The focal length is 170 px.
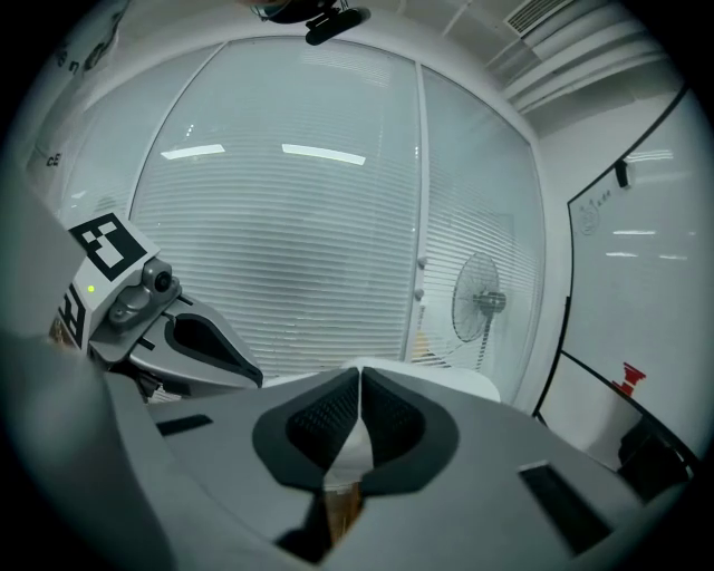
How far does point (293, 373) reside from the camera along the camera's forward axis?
19.72 inches

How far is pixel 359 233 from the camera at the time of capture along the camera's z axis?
19.82 inches

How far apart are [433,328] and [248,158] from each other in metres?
0.859

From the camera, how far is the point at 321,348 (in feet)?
1.686

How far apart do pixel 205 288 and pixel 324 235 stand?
410 millimetres

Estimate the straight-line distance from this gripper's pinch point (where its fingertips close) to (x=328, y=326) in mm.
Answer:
422

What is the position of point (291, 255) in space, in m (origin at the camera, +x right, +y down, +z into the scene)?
(-0.200, -0.088, 0.467)

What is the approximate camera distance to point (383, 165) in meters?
0.495

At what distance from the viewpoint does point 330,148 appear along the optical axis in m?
0.452

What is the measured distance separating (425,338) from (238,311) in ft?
2.104

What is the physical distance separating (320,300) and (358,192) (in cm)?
36.0

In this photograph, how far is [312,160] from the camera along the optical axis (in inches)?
17.51

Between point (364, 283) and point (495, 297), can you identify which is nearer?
point (364, 283)

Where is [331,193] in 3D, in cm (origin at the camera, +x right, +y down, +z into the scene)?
(-8.6, -28.4, 47.2)

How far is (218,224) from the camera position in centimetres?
40.0

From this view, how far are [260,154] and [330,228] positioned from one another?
1.117 feet

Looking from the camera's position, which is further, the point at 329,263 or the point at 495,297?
the point at 495,297

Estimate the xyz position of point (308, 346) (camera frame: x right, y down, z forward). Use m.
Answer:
(-0.164, 0.193, 0.505)

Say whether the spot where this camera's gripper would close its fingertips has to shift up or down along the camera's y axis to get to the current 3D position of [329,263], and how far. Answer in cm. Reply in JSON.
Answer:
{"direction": "up", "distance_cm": 12.0}

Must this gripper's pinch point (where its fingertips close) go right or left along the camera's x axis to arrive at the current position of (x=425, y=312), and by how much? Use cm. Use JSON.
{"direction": "right", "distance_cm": 23.9}

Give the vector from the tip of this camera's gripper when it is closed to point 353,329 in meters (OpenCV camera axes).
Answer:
(-0.015, 0.087, 0.421)

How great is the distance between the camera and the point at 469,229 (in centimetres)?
59.0

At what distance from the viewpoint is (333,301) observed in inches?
20.01

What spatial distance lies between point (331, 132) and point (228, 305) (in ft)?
2.159
